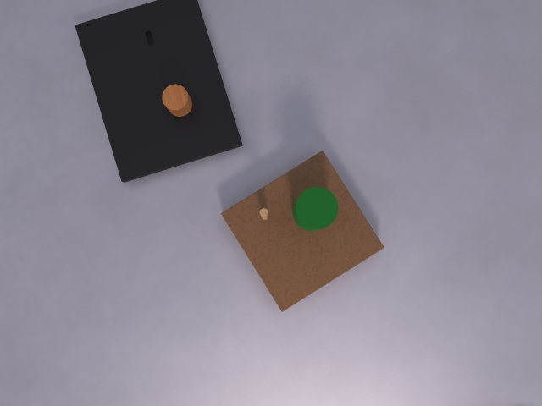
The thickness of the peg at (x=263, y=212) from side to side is 0.2 inches.
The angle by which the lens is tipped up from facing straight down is 4 deg.
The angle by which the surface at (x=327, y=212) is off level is 0 deg.
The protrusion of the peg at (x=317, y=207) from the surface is 2.1 inches.
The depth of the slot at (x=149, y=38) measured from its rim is 0.2 inches.
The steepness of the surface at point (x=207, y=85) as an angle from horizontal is 0 deg.
